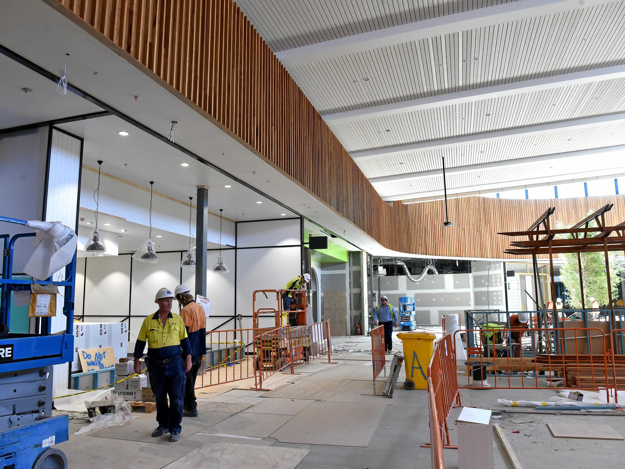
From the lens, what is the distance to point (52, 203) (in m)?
7.19

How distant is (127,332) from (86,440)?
555 centimetres

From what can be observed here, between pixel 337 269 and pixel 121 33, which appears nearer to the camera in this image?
pixel 121 33

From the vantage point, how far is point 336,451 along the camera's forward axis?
4.93 metres

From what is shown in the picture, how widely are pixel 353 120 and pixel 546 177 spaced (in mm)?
12132

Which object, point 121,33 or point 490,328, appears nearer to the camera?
point 121,33

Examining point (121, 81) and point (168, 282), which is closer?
point (121, 81)

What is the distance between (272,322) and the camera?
14950mm

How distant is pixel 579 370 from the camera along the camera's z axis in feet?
27.1

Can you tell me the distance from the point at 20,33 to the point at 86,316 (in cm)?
1531

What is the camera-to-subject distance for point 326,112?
13.1 metres

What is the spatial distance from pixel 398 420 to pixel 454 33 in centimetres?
760

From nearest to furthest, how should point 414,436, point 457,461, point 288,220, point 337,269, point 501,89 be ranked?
point 457,461
point 414,436
point 501,89
point 288,220
point 337,269

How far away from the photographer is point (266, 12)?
27.9ft

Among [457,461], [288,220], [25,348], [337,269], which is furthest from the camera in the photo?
[337,269]

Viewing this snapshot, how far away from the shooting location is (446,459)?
4.58m

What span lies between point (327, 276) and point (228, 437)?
1970cm

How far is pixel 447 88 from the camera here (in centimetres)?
1193

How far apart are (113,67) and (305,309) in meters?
8.80

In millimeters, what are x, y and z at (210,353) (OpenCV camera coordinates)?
(-2660, 3080, 11961)

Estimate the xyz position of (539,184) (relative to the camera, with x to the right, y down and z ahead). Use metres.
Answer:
(10.83, -2.39, 22.07)

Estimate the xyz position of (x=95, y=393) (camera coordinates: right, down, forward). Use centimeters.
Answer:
(-369, 270, 780)

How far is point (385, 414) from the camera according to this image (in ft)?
21.3
